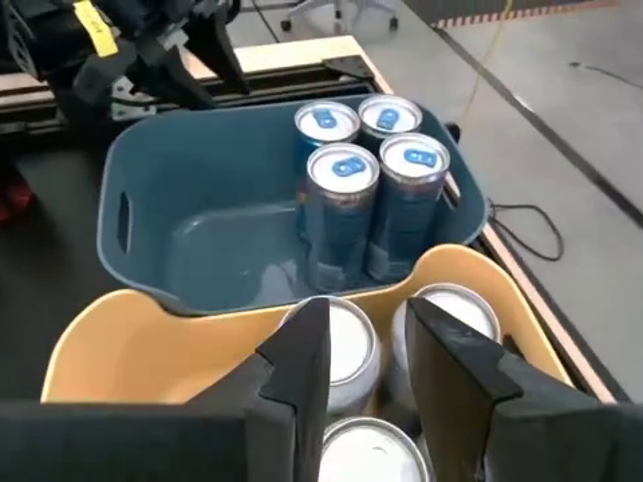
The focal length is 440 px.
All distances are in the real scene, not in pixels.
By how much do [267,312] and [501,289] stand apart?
5.85 inches

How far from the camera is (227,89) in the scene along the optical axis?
592 millimetres

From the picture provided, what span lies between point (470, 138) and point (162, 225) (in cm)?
177.8

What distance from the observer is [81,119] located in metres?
0.525

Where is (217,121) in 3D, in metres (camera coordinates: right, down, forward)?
(-0.093, -0.108, 0.391)

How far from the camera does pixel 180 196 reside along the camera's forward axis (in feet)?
1.400

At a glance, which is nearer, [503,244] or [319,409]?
[319,409]

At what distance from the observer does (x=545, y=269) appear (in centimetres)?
147.7

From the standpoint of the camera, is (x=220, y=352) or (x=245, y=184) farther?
(x=245, y=184)

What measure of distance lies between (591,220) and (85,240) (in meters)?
1.749

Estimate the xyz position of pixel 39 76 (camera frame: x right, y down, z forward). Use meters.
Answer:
(-0.304, -0.177, 0.466)

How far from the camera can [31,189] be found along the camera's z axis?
0.461 metres

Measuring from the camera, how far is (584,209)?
1.673 meters

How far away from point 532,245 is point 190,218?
1410 millimetres

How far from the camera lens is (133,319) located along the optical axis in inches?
10.07

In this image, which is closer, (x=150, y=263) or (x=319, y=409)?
(x=319, y=409)

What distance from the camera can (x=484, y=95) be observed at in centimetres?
215.8
